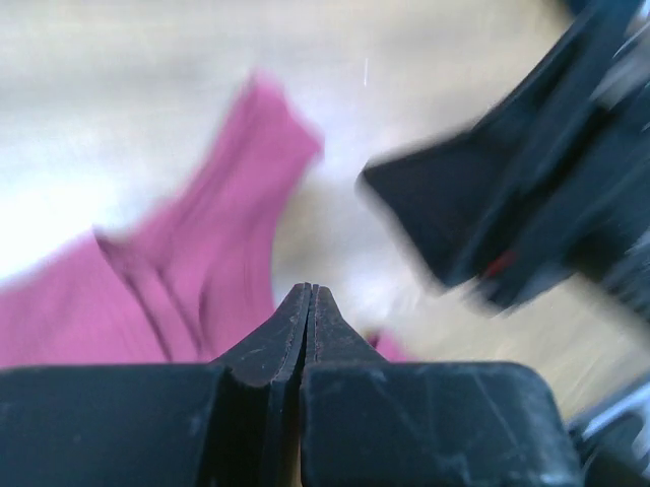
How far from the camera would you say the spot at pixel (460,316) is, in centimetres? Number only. 35.7
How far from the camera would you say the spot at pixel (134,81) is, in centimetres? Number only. 25.0
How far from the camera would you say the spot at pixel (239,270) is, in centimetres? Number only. 27.5
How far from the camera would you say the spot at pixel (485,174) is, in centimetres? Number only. 14.6
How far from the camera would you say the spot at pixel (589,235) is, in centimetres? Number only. 12.3
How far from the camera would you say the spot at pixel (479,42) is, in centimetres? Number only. 35.4
